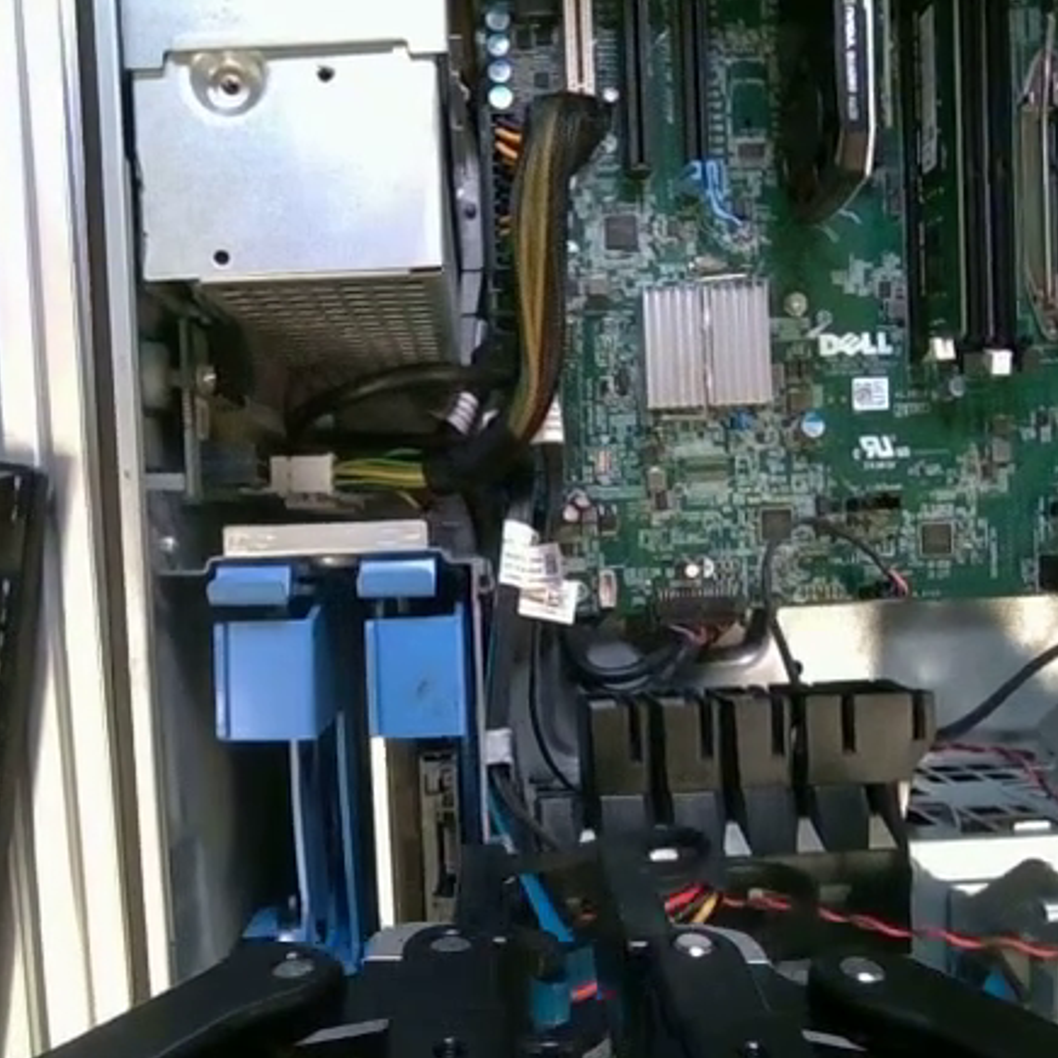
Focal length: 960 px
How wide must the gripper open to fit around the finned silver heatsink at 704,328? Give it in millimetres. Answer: Just about 43 mm.
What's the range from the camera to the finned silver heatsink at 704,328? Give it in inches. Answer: 13.1 in, roughly.
